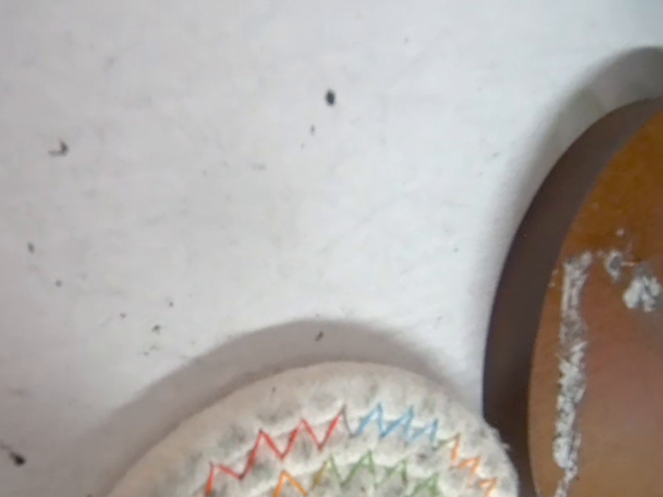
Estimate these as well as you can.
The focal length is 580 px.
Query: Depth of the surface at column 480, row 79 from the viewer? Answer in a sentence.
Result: From the viewpoint of this photo, the surface at column 480, row 79 is 120 mm away.
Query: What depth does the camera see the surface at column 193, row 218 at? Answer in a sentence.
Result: The distance from the camera to the surface at column 193, row 218 is 86 mm.
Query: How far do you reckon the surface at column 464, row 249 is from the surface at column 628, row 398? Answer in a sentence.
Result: A straight line from the surface at column 464, row 249 to the surface at column 628, row 398 would be 55 mm long.
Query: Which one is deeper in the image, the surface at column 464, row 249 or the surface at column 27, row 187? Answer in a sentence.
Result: When the surface at column 27, row 187 and the surface at column 464, row 249 are compared by camera distance, the farther is the surface at column 464, row 249.
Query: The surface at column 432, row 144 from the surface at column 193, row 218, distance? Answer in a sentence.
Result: The distance from the surface at column 432, row 144 to the surface at column 193, row 218 is 49 mm.
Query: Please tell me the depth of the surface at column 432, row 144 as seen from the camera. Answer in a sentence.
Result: The estimated depth of the surface at column 432, row 144 from the camera is 114 mm.
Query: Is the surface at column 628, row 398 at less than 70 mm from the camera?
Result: no
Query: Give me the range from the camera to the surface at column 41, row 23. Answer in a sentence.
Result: The camera sees the surface at column 41, row 23 at a depth of 74 mm.
